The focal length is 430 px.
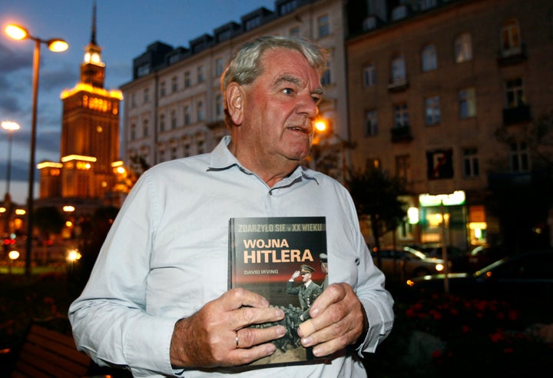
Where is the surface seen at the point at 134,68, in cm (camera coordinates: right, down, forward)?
(-1527, -1288, 4622)

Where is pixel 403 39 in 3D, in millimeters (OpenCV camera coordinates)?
(7506, -8821, 25469)

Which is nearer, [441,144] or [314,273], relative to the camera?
[314,273]

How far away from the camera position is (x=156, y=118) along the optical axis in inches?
1650

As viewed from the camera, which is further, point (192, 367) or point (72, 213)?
point (72, 213)

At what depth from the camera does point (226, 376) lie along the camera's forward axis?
153 cm

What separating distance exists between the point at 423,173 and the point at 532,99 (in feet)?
20.9

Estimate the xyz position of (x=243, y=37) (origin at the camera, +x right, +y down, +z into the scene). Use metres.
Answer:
(-2.55, -11.58, 32.94)

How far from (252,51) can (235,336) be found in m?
1.27

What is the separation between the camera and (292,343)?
133 cm

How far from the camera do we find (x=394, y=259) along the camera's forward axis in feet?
49.2

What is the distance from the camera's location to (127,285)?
164cm

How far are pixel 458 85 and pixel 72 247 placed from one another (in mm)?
21557

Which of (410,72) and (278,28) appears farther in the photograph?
(278,28)

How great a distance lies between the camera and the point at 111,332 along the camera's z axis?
1495 millimetres

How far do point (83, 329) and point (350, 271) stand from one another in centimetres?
108

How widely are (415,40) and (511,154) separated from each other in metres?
8.45

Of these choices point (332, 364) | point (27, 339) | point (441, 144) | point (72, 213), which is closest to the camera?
point (332, 364)

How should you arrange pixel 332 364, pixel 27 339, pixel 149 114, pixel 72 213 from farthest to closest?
pixel 149 114 > pixel 72 213 > pixel 27 339 > pixel 332 364

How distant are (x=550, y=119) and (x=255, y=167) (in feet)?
70.3

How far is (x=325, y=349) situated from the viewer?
137cm

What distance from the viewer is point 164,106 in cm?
4097

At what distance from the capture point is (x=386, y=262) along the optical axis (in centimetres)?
1672
